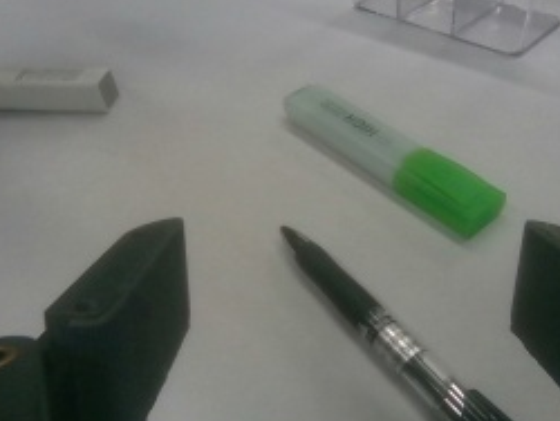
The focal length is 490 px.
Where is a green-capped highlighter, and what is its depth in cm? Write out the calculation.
Position in the image: (426, 178)
Endpoints: (377, 177), (405, 136)
Apparent size = √((405 − 377)² + (177 − 136)²) = 50 px
Real size ≈ 2.2 cm
Distance = focal length × real size ÷ apparent size = 490 × 2.2 ÷ 50 = 21.6 cm
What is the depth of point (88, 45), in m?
0.347
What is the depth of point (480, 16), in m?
0.277
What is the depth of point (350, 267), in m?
0.189
